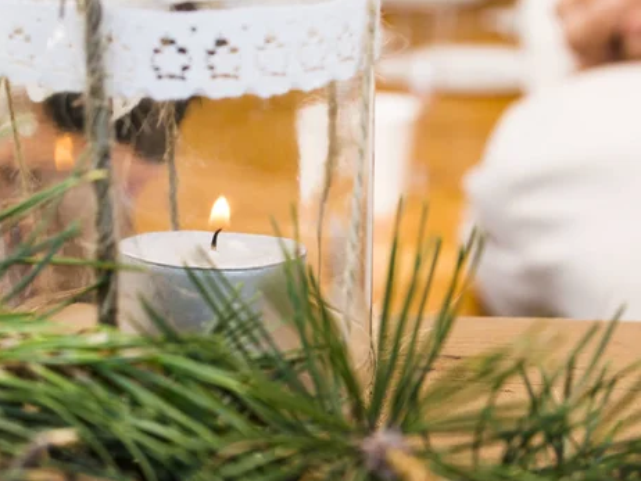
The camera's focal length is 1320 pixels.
Tell me the distance between the camera and the burning candle at pixel (208, 266). Answer in inches. Answer in JSON.
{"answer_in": 10.7}
Tell me how far into the scene the candle holder rim at pixel (233, 269) sits, measured from the camera. Answer in inches. Answer in JSON.
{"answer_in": 10.6}
The surface at (199, 107) farther than the surface at (272, 64) by (inches)? Answer in JSON.
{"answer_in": 1.7}
